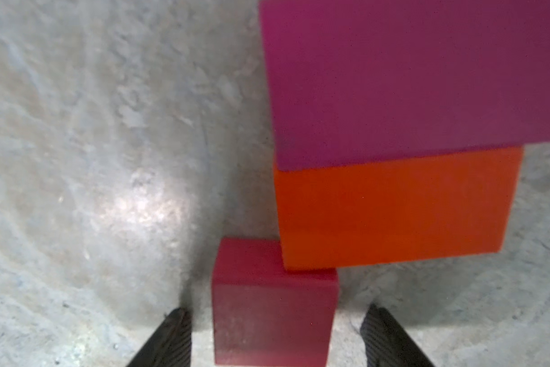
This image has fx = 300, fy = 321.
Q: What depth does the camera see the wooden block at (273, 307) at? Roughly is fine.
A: About 7 centimetres from the camera.
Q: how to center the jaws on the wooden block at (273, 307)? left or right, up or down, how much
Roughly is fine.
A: Move 0 centimetres left and 3 centimetres up to align with the wooden block at (273, 307).
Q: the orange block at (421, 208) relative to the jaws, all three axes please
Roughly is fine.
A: To get to the orange block at (421, 208): 3 centimetres right, 5 centimetres up and 1 centimetre back.
